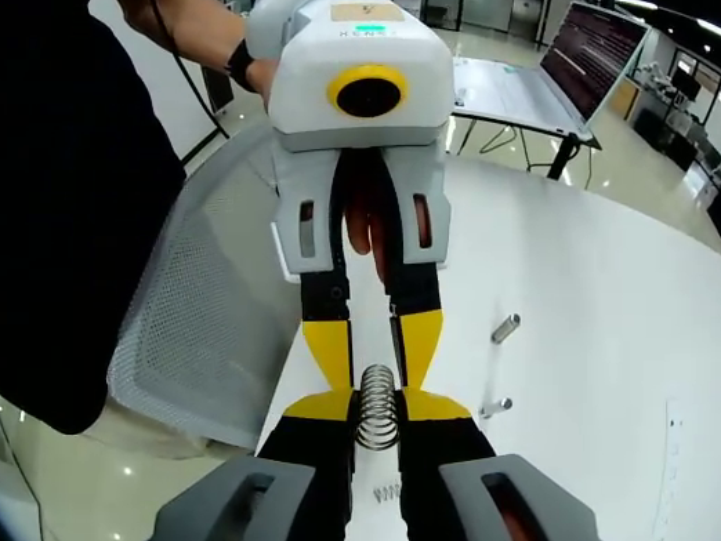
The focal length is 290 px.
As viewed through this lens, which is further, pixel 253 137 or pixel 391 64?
pixel 253 137

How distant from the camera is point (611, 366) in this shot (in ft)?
0.908

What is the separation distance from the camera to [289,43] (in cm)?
7.3

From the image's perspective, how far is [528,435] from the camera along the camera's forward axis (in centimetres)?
24.8

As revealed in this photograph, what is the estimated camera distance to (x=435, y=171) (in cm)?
13.3

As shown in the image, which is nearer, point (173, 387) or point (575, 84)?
point (173, 387)

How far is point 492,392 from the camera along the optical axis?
0.283 meters

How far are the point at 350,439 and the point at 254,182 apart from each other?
0.333 m

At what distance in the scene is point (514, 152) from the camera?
5.986 ft

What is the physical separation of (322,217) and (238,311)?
227 mm

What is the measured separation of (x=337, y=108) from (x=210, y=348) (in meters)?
0.262

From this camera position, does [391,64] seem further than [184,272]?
No

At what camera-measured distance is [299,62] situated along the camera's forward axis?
7.5cm

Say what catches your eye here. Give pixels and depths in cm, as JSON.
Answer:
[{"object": "spring", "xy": [380, 405], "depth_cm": 11.1}]

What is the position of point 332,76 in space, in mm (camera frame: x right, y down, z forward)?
(-10, -62, 79)

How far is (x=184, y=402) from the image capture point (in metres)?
0.205

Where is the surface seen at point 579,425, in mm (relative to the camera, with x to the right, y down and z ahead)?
(262, 192, 242)

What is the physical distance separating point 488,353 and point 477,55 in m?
4.241
